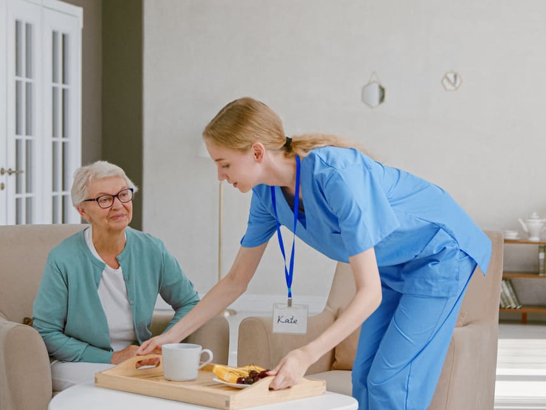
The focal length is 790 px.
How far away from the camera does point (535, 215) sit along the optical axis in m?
6.13

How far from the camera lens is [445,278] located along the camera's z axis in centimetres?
214

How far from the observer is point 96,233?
8.45ft

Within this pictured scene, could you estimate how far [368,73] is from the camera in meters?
6.56

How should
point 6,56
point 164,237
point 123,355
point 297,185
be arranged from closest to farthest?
point 297,185 < point 123,355 < point 6,56 < point 164,237

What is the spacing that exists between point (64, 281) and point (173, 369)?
0.80m

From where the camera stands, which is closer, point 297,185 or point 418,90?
point 297,185

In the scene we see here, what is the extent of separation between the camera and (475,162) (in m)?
6.42

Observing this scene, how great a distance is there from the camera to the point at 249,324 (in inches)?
106

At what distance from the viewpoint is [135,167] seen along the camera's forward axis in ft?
25.1

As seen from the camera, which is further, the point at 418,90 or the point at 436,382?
the point at 418,90

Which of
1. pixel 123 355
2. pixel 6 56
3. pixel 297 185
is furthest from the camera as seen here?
pixel 6 56

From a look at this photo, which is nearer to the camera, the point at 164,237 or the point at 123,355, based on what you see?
the point at 123,355

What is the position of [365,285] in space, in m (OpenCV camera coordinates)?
(0.21, 0.18, 1.75)

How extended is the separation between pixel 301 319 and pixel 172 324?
2.15 feet

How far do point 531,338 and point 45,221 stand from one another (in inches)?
149

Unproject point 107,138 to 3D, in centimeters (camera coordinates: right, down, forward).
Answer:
(-161, -65, 772)

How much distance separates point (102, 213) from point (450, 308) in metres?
1.12

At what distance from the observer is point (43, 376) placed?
2.30 m

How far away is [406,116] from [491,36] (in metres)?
0.93

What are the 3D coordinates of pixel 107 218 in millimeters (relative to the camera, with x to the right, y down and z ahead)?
(-528, 44, 2525)

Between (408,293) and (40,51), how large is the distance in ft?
15.8

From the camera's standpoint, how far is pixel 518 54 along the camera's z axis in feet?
20.8
